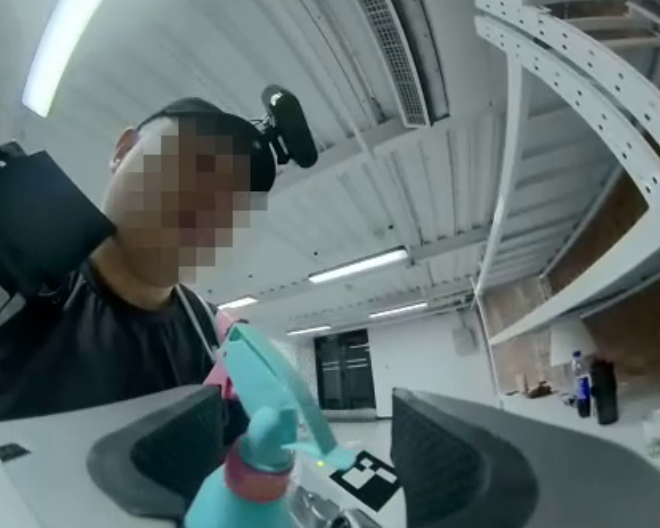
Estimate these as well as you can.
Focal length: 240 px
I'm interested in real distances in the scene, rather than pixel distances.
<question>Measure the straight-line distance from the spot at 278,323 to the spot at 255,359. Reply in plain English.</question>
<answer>The distance is about 5.80 m.</answer>
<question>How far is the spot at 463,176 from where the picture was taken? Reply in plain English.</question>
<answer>That's 2.21 m.</answer>
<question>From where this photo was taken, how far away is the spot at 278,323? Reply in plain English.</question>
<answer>The camera is 5.60 m from the spot at 278,323.</answer>
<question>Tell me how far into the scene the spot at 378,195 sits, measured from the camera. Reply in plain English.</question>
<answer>Approximately 2.37 m.</answer>
